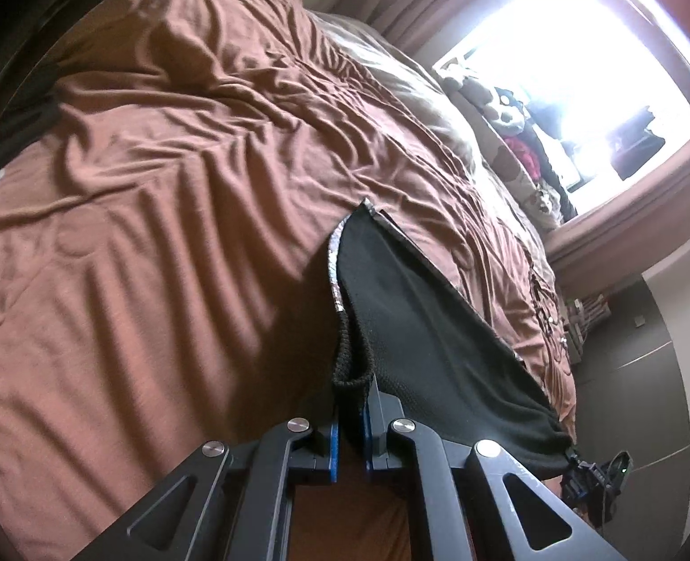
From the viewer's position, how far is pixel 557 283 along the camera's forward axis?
1.402 meters

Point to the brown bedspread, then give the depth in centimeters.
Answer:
(167, 258), 17.2 centimeters

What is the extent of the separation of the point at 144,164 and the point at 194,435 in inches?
9.29

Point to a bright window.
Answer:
(582, 61)

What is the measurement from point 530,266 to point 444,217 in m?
0.541

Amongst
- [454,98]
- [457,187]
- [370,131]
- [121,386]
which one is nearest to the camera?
[121,386]

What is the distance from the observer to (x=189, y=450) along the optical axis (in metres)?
0.124

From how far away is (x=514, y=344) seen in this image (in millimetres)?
468

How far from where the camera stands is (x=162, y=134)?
0.712 feet

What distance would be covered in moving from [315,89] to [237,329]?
1.463 feet

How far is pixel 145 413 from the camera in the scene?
117mm

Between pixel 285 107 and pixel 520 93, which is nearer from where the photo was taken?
pixel 285 107

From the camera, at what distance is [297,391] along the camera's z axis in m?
0.188

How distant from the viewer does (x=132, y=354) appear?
0.129m

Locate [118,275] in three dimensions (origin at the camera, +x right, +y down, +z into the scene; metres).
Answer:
(-0.159, -0.007, 0.144)

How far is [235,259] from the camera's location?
0.207 m

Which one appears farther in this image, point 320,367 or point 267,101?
point 267,101

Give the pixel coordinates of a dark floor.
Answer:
(635, 370)

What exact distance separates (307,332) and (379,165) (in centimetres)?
31.7

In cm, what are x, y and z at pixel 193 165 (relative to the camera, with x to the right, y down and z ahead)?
(-14.9, -11.6, 22.4)

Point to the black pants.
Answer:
(417, 329)
